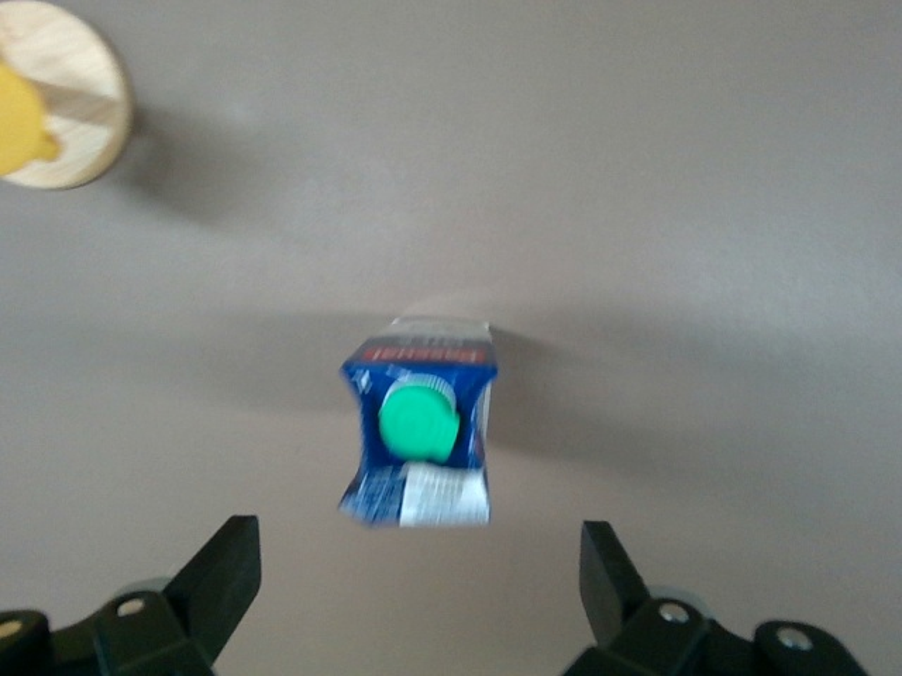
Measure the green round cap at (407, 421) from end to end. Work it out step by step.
Actual size ~ 3.4 cm
Edges: (379, 420), (458, 424)
Size in pixels = sqrt((458 - 379)**2 + (424 - 420)**2) = 79 px
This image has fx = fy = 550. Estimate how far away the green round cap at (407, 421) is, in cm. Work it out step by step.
Distance = focal length * actual size / size in pixels = 550 * 3.4 / 79 = 23.7 cm
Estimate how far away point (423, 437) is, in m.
0.23
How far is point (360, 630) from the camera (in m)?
0.47
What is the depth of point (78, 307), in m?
0.43
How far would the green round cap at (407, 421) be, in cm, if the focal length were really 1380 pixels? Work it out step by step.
Distance = focal length * actual size / size in pixels = 1380 * 3.4 / 79 = 59.4 cm
